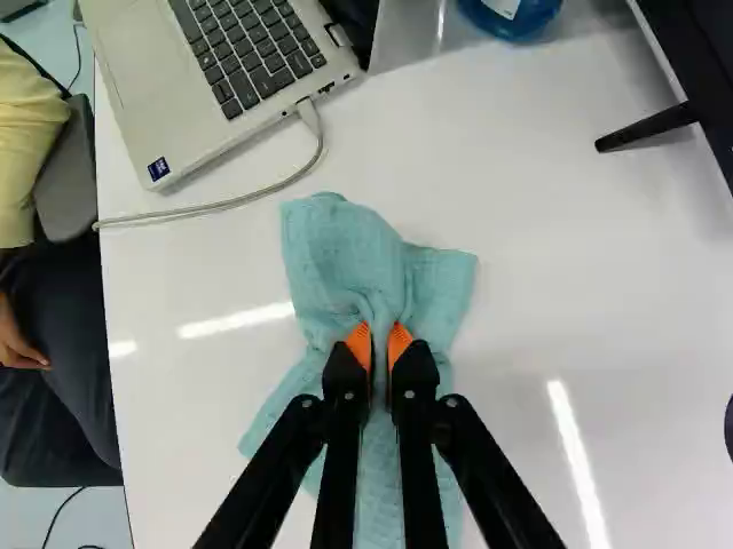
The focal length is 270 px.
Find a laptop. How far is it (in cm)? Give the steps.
Location: (202, 73)
Endpoints: (110, 99), (331, 19)
Size in pixels = sqrt((331 - 110)**2 + (99 - 19)**2) = 235 px
Real size ~ 22.6 cm
Distance from the camera = focal length * real size / size in pixels = 270 * 22.6 / 235 = 26.0 cm
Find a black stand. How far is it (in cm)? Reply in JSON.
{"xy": [680, 114], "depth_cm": 18.6}
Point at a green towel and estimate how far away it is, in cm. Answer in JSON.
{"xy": [352, 269], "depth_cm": 16.8}
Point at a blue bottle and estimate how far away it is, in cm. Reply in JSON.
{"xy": [512, 20], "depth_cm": 22.1}
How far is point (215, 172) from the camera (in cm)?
24.3
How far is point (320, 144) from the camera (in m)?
0.23
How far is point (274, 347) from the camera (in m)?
0.22
